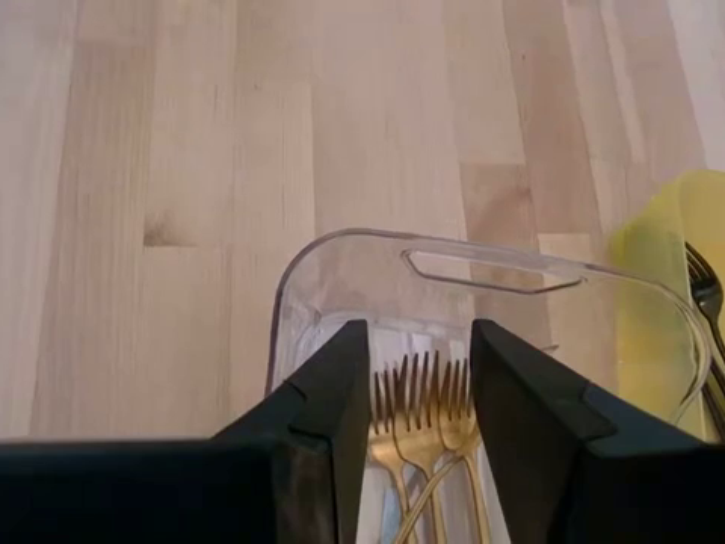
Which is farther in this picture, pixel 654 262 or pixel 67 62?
pixel 67 62

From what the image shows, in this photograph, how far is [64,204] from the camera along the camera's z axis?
269 mm

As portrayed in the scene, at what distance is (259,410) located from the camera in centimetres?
6.7

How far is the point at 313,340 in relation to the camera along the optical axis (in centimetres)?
26.9

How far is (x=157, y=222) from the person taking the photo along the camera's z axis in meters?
0.274

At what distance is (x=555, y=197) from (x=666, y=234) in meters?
0.076

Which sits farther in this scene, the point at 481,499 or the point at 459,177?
the point at 459,177

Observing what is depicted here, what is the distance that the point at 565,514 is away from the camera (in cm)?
6.3

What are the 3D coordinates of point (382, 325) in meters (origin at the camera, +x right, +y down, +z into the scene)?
(0.012, 0.030, 0.277)

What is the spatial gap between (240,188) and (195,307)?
0.243 feet

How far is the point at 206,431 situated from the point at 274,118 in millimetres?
185

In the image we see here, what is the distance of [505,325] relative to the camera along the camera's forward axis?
0.289 meters

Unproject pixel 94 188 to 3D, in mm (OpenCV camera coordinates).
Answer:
(-149, -47, 273)

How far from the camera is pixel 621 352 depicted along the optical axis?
0.292 metres

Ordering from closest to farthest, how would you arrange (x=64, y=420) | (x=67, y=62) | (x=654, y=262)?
(x=64, y=420), (x=654, y=262), (x=67, y=62)

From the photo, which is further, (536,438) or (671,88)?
(671,88)

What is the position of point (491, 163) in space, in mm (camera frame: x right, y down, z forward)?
(84, -70, 317)

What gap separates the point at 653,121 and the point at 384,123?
200 mm

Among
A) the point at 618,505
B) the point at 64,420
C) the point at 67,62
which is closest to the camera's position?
the point at 618,505

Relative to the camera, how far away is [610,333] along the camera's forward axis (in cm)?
29.8

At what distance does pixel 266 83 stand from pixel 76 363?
0.194 meters

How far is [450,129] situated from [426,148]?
23mm

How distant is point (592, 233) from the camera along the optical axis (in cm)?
31.5
